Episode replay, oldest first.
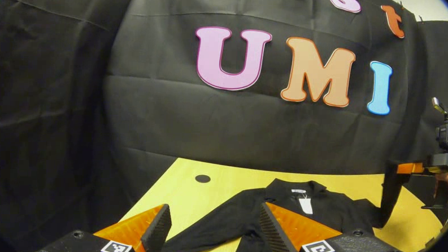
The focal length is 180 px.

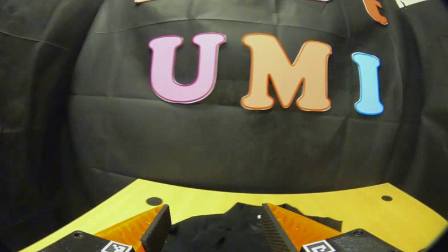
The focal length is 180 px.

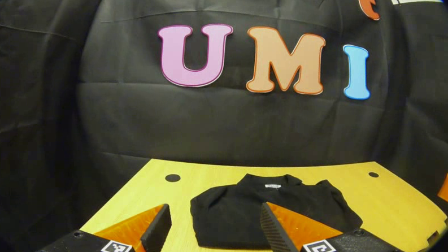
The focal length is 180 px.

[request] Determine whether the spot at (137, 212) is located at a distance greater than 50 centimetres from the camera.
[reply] no
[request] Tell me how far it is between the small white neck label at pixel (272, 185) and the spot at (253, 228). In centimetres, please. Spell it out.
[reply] twenty-three centimetres
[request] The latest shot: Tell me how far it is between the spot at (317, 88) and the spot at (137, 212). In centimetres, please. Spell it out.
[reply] seventy-eight centimetres
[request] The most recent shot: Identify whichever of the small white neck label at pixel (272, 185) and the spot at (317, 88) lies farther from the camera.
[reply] the spot at (317, 88)
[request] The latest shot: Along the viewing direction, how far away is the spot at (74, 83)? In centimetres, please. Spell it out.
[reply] fifty-seven centimetres
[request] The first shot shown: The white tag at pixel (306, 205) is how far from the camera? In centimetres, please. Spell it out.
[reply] forty-four centimetres
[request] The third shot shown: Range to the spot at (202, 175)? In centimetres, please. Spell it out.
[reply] fifty-eight centimetres
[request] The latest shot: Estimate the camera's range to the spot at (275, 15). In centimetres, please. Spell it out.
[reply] fifty-nine centimetres
